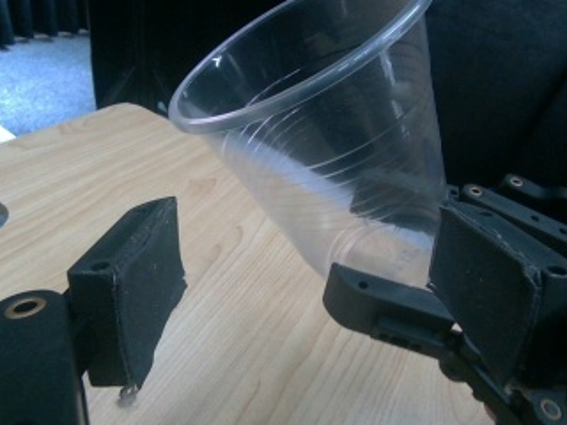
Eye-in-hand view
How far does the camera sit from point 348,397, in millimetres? Looks like 261mm.
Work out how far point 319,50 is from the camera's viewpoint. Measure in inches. That's 5.1in.
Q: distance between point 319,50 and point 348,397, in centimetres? Best guess: 22.5cm.
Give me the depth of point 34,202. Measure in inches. The depth is 12.9in.
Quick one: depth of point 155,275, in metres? Around 0.082m.
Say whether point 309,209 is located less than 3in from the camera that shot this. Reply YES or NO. NO
